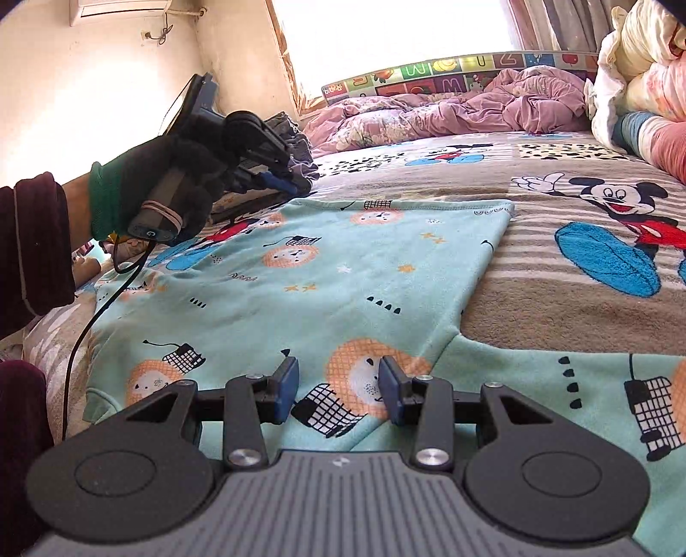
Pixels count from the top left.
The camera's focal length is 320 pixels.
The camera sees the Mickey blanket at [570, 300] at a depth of 15.1 centimeters.
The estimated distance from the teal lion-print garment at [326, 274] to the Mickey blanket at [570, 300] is 17.8 centimeters.
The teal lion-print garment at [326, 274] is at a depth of 25.3 centimeters.
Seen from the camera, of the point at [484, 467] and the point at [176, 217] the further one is the point at [176, 217].
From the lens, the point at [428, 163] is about 62.7 centimeters away.
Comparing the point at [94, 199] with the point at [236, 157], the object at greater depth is the point at [236, 157].
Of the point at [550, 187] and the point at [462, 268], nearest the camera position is the point at [462, 268].
